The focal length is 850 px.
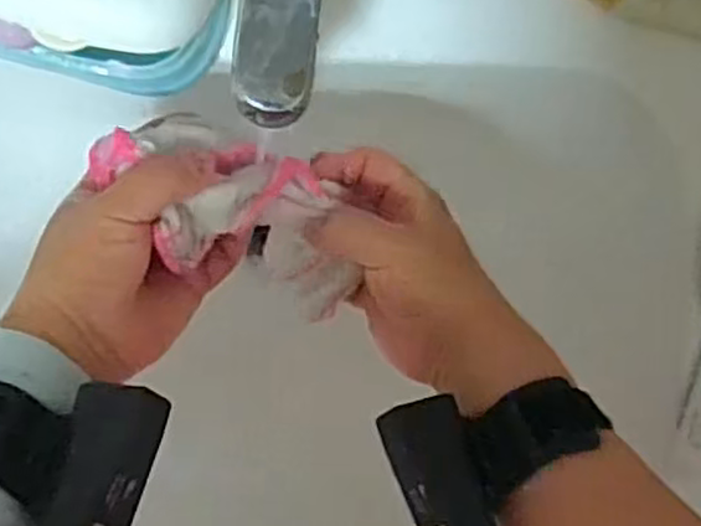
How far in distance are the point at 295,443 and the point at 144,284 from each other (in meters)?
0.218

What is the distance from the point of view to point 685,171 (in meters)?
0.504

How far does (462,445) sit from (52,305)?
0.614 feet

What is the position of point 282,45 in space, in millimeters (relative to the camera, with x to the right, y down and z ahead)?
(-28, -90, 356)

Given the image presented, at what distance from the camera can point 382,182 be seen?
17.59 inches

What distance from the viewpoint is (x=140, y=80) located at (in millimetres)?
437

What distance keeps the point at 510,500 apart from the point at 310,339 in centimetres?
23.8

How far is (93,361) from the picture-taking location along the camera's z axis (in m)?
0.372

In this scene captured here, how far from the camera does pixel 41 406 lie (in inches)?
13.74

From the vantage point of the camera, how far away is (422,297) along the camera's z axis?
0.403 m

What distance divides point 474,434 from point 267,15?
0.203 meters

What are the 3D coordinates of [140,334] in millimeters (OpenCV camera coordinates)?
(-96, 33, 394)

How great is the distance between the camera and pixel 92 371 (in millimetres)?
371

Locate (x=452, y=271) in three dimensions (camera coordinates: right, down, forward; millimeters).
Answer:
(50, 4, 415)

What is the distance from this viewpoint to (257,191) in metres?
0.423

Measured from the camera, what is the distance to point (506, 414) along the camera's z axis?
384mm
